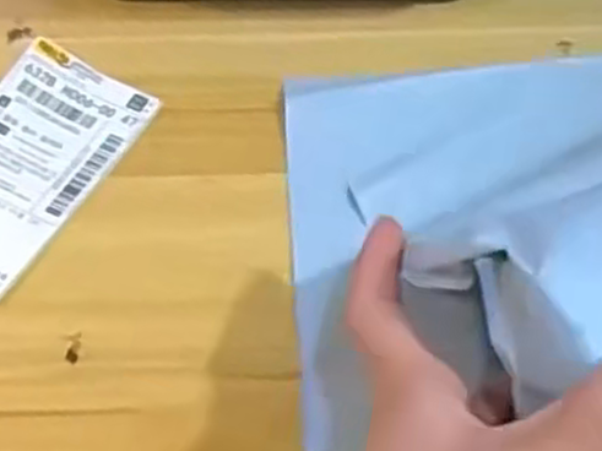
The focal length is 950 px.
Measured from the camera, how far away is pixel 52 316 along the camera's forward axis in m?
0.40

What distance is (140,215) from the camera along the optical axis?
43.3cm

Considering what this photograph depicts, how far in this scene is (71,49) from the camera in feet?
1.59

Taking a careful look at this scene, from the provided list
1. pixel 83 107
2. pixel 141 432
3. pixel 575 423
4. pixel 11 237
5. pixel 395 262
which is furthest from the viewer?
pixel 83 107

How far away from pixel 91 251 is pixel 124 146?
0.196 ft

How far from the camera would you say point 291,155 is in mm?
450

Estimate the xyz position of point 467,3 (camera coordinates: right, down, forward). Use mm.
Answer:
(90, -120, 519)

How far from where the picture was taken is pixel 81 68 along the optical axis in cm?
47.5

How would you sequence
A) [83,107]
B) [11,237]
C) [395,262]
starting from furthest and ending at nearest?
[83,107] → [11,237] → [395,262]

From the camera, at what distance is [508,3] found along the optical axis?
20.26 inches

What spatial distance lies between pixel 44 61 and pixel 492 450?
31.7 centimetres

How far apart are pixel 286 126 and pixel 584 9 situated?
6.87 inches

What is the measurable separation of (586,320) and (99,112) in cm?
28.0

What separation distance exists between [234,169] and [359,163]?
0.06 metres

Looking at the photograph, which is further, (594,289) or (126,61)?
(126,61)

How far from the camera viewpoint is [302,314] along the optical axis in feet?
1.33

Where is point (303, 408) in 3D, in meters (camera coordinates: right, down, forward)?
(0.001, 0.073, 0.381)

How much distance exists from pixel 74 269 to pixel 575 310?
23.1 cm

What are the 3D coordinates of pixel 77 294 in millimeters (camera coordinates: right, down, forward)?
(-97, 30, 408)

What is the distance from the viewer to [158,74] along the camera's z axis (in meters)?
0.48

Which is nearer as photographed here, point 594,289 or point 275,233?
point 594,289

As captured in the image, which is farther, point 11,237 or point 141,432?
point 11,237

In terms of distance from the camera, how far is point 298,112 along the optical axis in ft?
1.51
